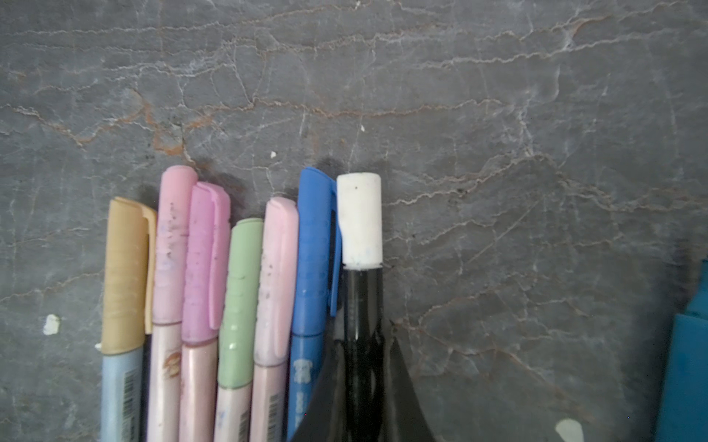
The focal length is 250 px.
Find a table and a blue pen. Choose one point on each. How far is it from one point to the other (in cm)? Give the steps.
Table: pixel (536, 115), depth: about 9.7 cm
Blue pen: pixel (312, 249), depth: about 9.0 cm
Gap in the image plane: about 9.8 cm
Depth gap = 9.7 - 9.0 = 0.7 cm
Total distance = sqrt(gap in the image plane^2 + depth gap^2) = sqrt(9.8^2 + 0.7^2) = 9.8 cm
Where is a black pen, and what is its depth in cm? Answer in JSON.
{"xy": [362, 301], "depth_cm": 8.5}
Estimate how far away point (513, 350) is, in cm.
9.1
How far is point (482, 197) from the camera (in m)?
0.096
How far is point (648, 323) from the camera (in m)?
0.088
